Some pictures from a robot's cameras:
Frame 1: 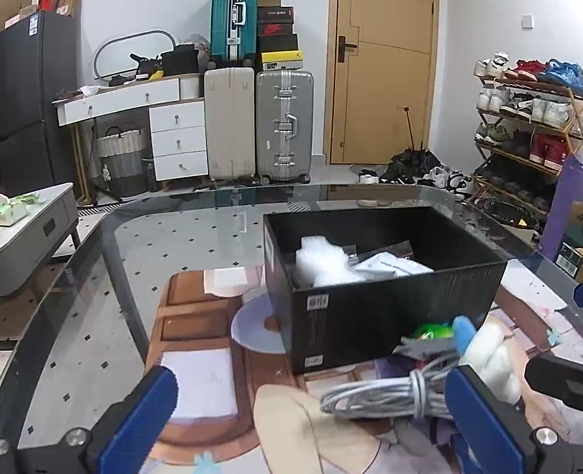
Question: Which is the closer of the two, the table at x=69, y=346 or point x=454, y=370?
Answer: Point x=454, y=370.

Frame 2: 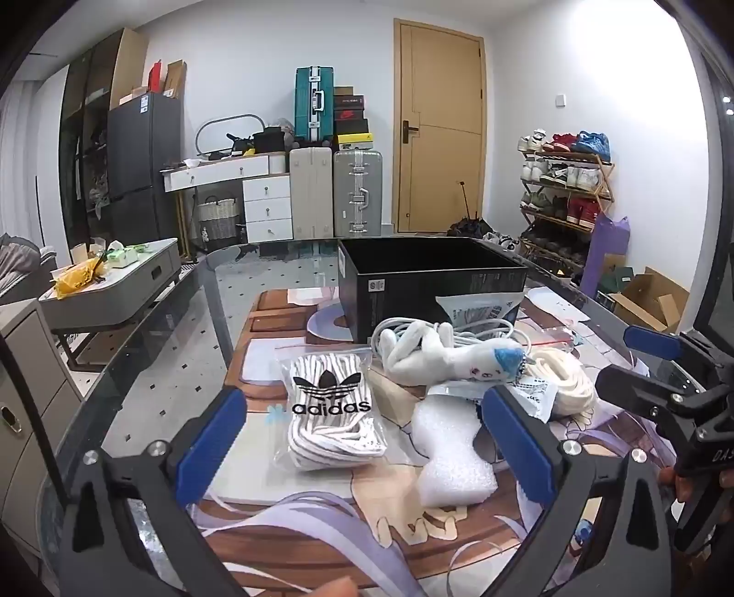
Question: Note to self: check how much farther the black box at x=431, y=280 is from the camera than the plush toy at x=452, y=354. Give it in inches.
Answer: 2.6 inches.

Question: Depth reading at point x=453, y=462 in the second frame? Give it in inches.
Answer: 4.8 inches.

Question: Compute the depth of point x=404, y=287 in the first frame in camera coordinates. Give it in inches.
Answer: 7.6 inches.

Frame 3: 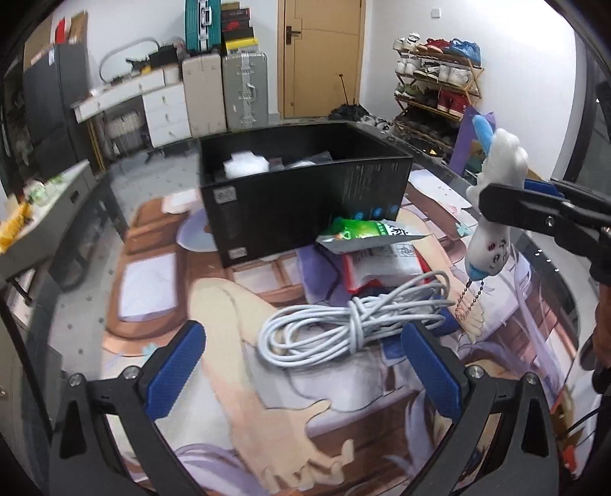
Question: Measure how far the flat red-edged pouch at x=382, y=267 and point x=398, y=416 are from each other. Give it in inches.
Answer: 3.9 inches.

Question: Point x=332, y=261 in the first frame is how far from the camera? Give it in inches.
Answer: 9.8 inches.

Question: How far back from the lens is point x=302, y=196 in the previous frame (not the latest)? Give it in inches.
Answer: 71.9 inches.

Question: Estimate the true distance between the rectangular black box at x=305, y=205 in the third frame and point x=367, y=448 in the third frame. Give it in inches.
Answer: 6.4 inches.

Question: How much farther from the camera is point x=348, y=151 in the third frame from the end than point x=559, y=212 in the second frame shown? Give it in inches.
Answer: 44.6 inches.

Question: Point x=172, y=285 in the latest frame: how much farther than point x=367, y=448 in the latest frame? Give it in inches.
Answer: 2.9 inches.

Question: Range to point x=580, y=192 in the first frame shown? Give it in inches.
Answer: 37.9 inches.

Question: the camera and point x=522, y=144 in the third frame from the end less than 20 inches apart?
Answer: Nope.

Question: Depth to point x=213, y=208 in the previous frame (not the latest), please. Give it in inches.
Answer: 70.1 inches.

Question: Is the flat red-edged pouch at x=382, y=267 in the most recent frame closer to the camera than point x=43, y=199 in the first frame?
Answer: Yep.

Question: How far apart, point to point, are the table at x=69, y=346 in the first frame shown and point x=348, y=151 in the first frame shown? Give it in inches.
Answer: 97.7 inches.

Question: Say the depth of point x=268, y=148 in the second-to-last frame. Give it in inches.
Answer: 66.0 inches.

